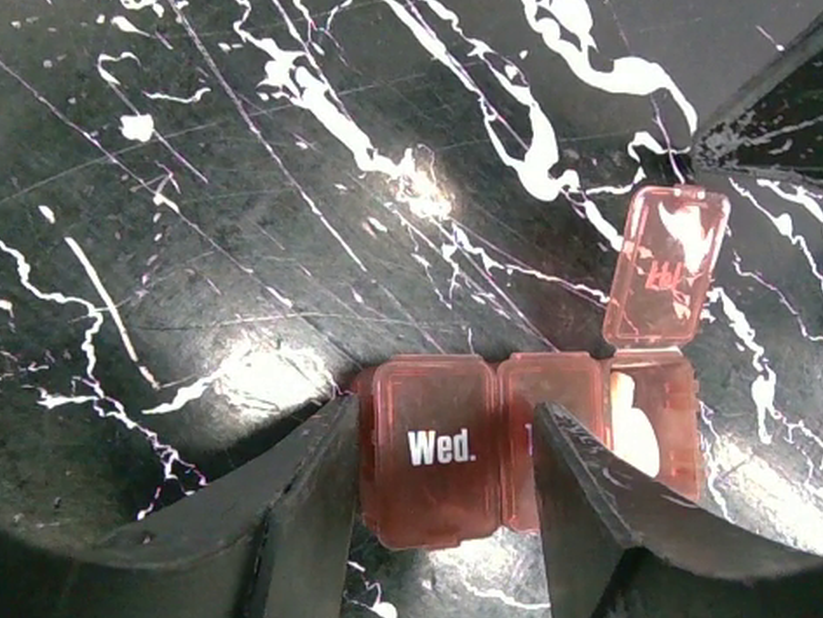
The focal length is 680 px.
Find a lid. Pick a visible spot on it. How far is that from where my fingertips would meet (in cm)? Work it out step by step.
Where the fingertips would meet: pixel (443, 419), depth ≈ 14.9 cm
Lid: pixel (677, 224), depth ≈ 15.9 cm
Forward = object depth - fingertip depth = 15.9 - 14.9 = 1.0 cm
Right of the fingertips ≈ 5.4 cm
Down from the fingertips ≈ -4.4 cm
Straight-line distance = sqrt(forward^2 + right^2 + down^2) = sqrt(1.0^2 + 5.4^2 + (-4.4)^2) = 7.0 cm
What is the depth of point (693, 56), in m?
0.213
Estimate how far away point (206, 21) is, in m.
0.155
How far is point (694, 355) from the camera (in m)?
0.201
